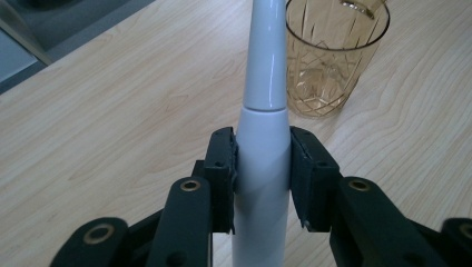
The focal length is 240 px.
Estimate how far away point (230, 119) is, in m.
0.268
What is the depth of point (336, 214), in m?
0.073
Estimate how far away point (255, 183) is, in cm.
9.3
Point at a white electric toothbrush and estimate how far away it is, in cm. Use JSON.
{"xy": [263, 134], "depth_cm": 8.7}
